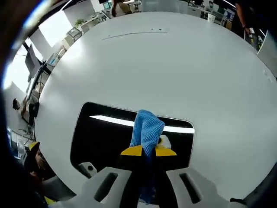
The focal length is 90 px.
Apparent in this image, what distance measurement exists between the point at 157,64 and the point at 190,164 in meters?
0.215

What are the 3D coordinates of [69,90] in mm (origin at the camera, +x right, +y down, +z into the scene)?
(-232, -46, 216)

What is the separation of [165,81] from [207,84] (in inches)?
3.87

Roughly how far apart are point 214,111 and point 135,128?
0.491 ft

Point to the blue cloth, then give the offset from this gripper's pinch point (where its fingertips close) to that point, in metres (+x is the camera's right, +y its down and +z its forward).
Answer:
(147, 129), offset (-0.006, -0.025, -0.017)

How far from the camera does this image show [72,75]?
0.806ft

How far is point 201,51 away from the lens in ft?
0.674

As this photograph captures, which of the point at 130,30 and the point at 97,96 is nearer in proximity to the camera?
the point at 97,96

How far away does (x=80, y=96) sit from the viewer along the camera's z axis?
0.642ft

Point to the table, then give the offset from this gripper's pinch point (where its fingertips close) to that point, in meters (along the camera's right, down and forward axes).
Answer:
(181, 65), offset (0.079, -0.151, 0.061)

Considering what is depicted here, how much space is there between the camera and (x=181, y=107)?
0.152 meters

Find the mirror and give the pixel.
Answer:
(109, 139)

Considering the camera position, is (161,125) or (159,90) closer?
(161,125)

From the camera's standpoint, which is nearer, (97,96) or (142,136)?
(142,136)

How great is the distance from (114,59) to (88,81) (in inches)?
3.83

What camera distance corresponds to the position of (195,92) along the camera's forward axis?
15.8 cm

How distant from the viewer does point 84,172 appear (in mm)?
120

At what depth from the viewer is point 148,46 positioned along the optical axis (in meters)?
0.232

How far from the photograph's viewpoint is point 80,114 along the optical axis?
0.171 m

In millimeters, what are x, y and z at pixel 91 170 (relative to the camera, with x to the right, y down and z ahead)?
(-102, 127, 121)
